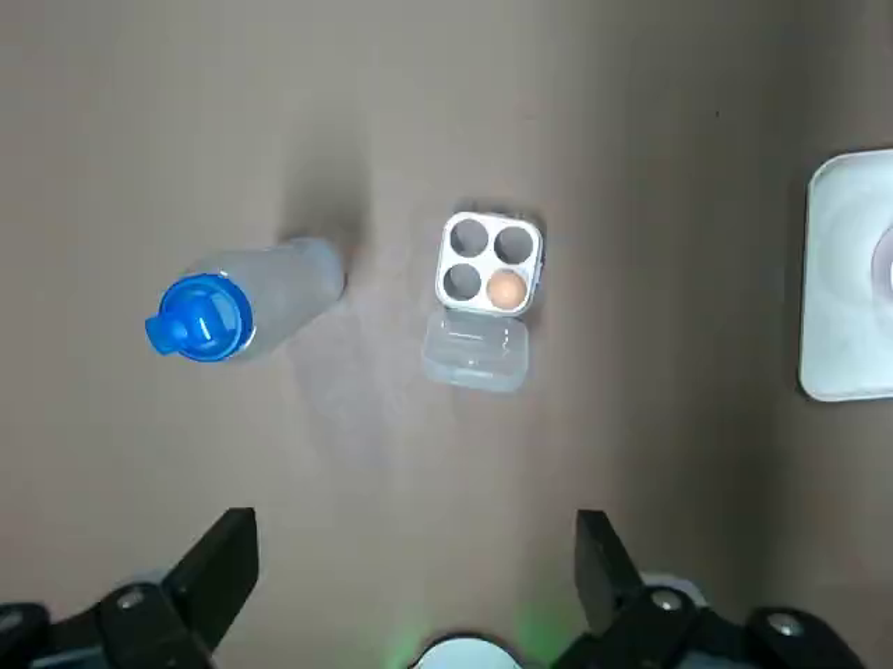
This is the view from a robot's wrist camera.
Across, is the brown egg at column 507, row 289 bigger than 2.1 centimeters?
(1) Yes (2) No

1

